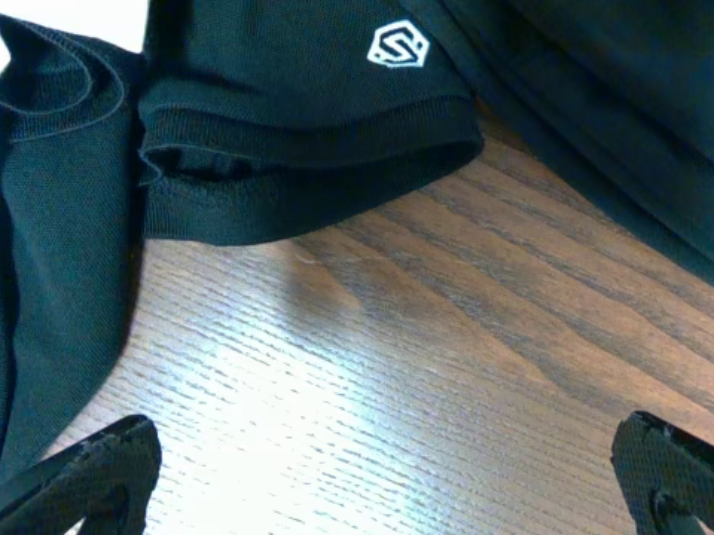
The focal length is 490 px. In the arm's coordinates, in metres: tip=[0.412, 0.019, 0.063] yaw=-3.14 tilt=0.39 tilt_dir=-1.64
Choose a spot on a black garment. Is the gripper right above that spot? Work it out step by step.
Black garment: pixel (684, 104)
Where the gripper would land: (379, 352)
Error right in the picture: about 0.098 m
Error up in the picture: about 0.084 m
Picture right, in the arm's axes = (cos(yaw), sin(yaw)) = (cos(-3.14), sin(-3.14)) = (-1.000, -0.002)
Picture up, in the arm's axes = (-sin(yaw), cos(yaw)) = (0.002, -1.000)
Move = error right * picture right + error up * picture up = 0.098 * (-1.000, -0.002) + 0.084 * (0.002, -1.000) = (-0.098, -0.084) m
Target = tip + move = (0.412, 0.019) + (-0.098, -0.084) = (0.314, -0.065) m
Distance to move = sqrt((-0.098)^2 + (-0.084)^2) = 0.129 m
Lined up (within 0.02 m)? 0.129 >= 0.02, so no
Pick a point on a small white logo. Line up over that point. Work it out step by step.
Small white logo: pixel (400, 45)
Where the gripper would land: (379, 352)
Error right in the picture: about 0.004 m
Error up in the picture: about 0.098 m
Picture right, in the arm's axes = (cos(yaw), sin(yaw)) = (cos(-3.14), sin(-3.14)) = (-1.000, -0.002)
Picture up, in the arm's axes = (-sin(yaw), cos(yaw)) = (0.002, -1.000)
Move = error right * picture right + error up * picture up = 0.004 * (-1.000, -0.002) + 0.098 * (0.002, -1.000) = (-0.004, -0.098) m
Target = tip + move = (0.412, 0.019) + (-0.004, -0.098) = (0.408, -0.079) m
Distance to move = sqrt((-0.004)^2 + (-0.098)^2) = 0.098 m
Lined up before the move (within 0.02 m)? 0.098 >= 0.02, so no
